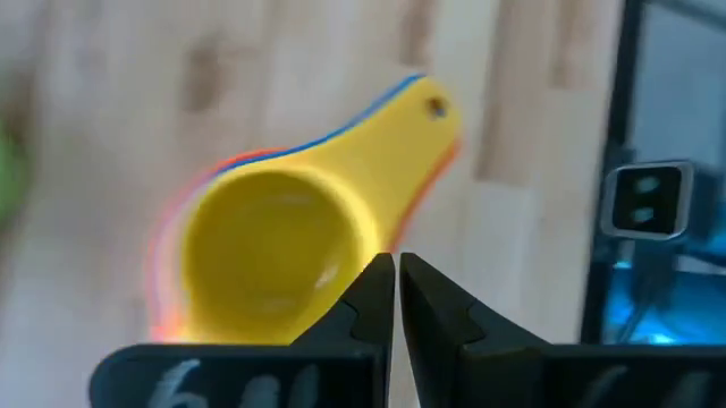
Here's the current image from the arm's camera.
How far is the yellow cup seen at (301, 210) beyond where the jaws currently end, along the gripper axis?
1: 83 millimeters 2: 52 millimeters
2: 52 millimeters
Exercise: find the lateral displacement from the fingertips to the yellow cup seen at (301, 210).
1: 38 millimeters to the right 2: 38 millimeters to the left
2: 38 millimeters to the left
